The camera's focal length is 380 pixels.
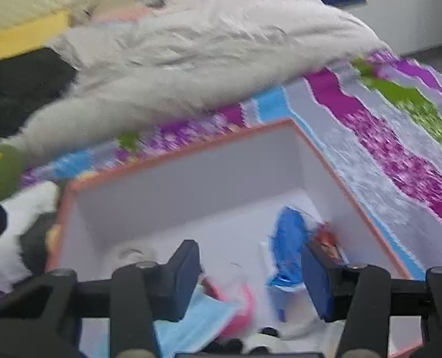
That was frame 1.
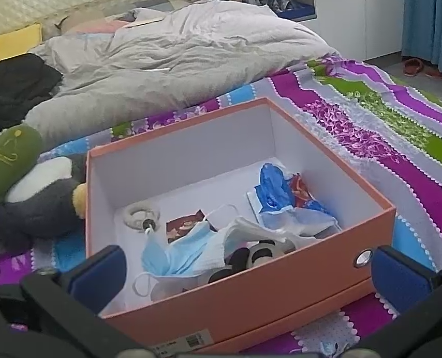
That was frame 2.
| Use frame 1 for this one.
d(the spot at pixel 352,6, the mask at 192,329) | 176 cm. |
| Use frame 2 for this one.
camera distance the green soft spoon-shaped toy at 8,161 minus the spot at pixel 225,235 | 17 cm. |
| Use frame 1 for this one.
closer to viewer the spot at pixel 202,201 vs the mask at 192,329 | The mask at 192,329. |
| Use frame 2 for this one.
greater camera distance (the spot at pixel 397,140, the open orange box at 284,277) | The spot at pixel 397,140. |
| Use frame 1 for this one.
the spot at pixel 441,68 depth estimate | 187 cm. |
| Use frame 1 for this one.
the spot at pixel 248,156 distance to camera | 50 cm. |
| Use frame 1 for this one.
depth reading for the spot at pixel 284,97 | 74 cm. |
